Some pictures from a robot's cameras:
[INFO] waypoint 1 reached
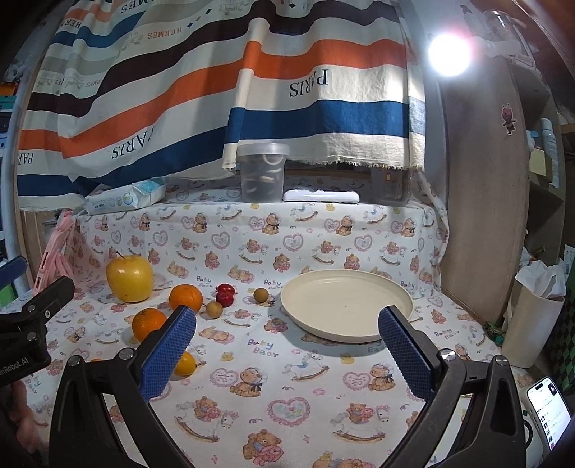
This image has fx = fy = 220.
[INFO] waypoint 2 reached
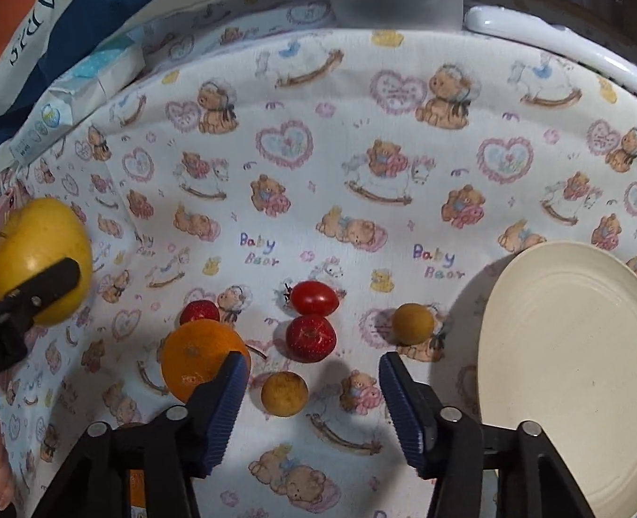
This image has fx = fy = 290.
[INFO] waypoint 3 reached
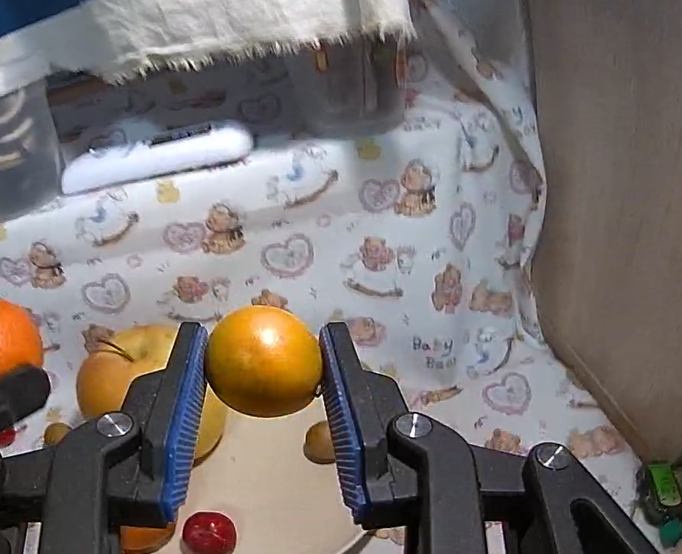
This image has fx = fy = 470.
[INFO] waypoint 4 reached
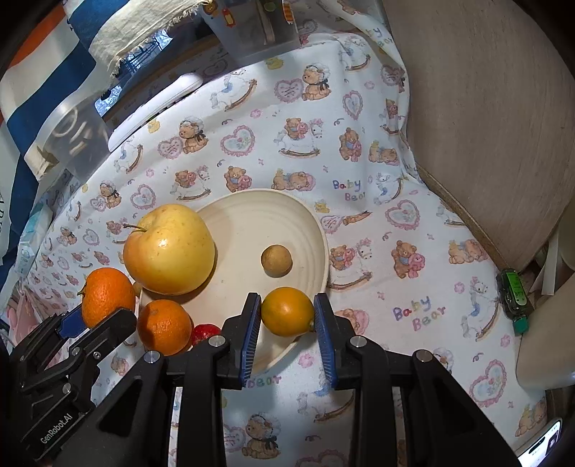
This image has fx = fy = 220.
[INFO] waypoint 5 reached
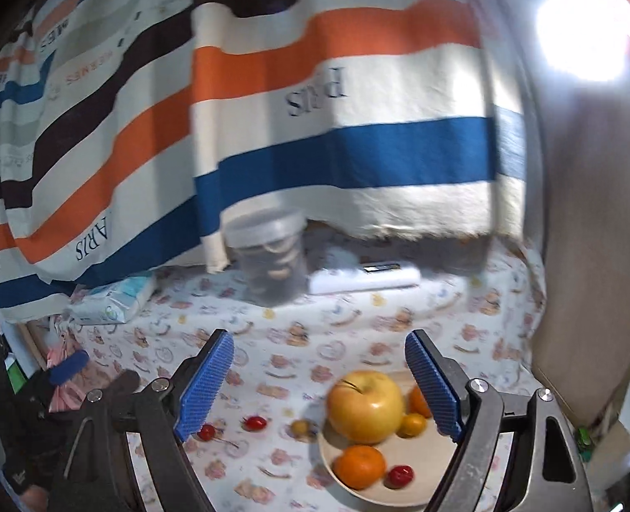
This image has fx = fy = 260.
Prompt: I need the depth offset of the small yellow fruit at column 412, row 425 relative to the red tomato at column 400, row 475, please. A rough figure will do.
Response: I'd say 0.05 m.

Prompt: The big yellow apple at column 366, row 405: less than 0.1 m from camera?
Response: No

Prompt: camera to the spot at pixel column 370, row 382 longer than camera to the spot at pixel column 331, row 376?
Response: No

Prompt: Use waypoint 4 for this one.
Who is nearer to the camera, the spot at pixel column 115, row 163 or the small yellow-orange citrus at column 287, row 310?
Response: The small yellow-orange citrus at column 287, row 310 is nearer the lens.

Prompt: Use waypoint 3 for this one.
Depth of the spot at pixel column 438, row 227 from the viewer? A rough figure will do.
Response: 0.31 m or so.

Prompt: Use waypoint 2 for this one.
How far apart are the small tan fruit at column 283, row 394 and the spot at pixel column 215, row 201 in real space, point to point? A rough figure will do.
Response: It comes to 0.15 m.

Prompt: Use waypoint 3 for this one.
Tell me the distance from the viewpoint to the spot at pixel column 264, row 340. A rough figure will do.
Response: The camera is 0.11 m from the spot at pixel column 264, row 340.

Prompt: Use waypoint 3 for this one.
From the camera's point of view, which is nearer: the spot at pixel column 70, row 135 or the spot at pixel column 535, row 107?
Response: The spot at pixel column 535, row 107 is closer.

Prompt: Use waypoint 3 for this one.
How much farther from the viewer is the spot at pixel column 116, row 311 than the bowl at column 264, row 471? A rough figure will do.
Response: by 0.05 m

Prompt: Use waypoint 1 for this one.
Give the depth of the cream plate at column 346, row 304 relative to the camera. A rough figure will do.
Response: Estimated at 0.32 m.

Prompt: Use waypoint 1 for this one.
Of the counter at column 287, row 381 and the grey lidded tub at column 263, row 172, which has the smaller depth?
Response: The closer one is the counter.

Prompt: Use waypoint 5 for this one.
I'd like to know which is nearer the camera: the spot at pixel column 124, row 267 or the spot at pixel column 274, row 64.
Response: The spot at pixel column 274, row 64, by the look of it.

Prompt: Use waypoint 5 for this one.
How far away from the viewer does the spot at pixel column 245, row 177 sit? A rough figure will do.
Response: Around 0.33 m.

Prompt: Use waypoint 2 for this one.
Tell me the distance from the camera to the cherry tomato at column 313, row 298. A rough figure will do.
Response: About 0.16 m from the camera.

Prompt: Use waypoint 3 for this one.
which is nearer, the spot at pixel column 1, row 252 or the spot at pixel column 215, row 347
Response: Going with the spot at pixel column 215, row 347.

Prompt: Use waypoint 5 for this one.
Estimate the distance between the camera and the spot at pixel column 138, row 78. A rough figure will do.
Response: Close to 0.21 m.

